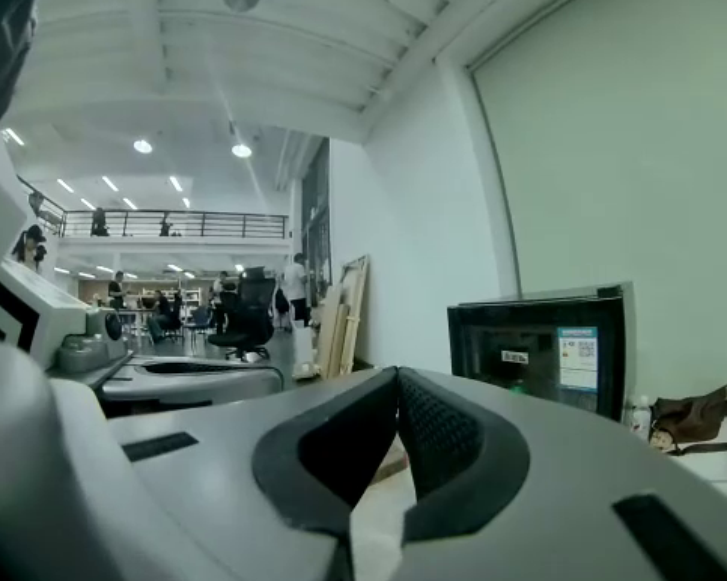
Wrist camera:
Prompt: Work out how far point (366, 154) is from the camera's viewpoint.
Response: About 2.10 metres

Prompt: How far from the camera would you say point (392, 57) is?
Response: About 1.29 metres

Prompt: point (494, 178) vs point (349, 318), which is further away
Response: Point (349, 318)

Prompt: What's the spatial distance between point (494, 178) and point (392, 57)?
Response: About 1.43 metres

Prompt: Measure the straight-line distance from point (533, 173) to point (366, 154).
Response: About 1.72 metres

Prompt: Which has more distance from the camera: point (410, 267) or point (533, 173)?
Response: Point (410, 267)

